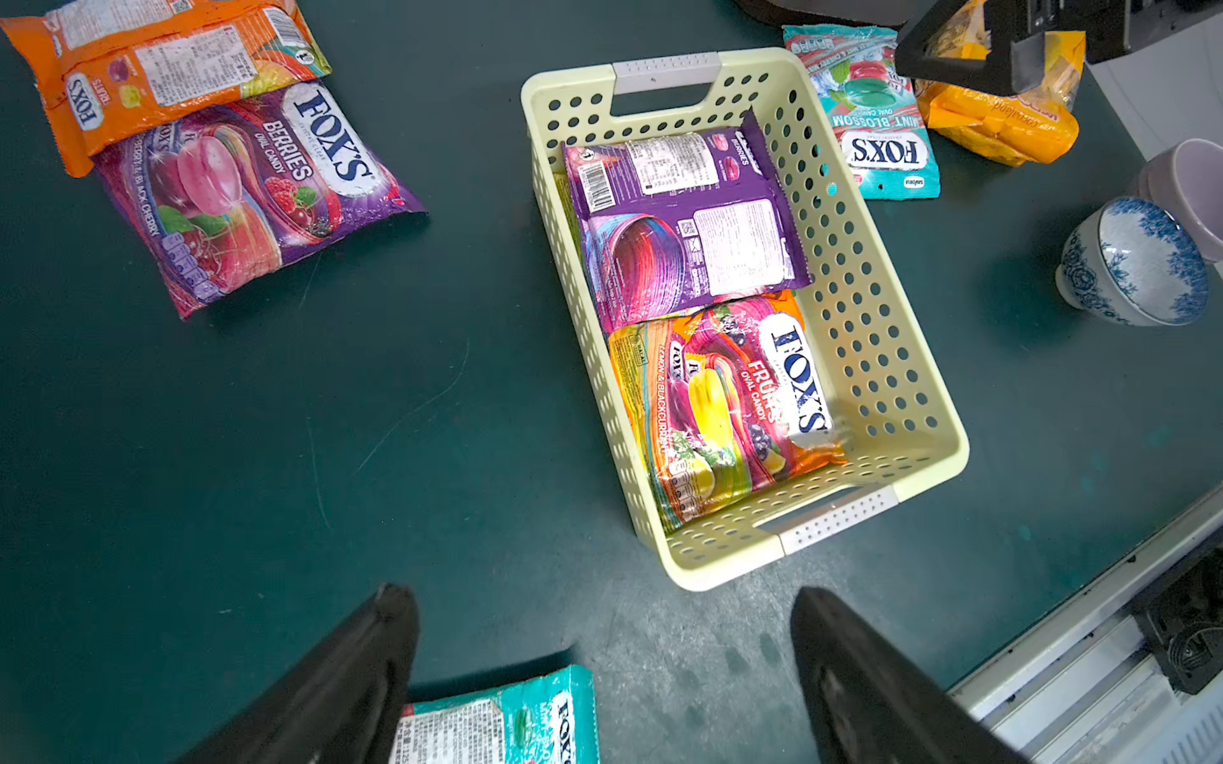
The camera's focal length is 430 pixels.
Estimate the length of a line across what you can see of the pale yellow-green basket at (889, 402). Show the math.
Real span ~ 29.7 cm
Edges: (618, 63), (825, 537)
Apparent span = sqrt((825 - 618)**2 + (537 - 63)**2) = 517 px
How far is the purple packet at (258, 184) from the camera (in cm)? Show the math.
Real span ~ 11.2 cm
Edges: (222, 105), (293, 261)
Apparent span = sqrt((293 - 222)**2 + (261 - 105)**2) = 171 px
Depth = focal length * real span / apparent span = 430 * 11.2 / 171 = 28.2 cm
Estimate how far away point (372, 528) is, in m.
0.264
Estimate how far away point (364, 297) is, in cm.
29.4
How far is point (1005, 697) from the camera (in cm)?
31.8
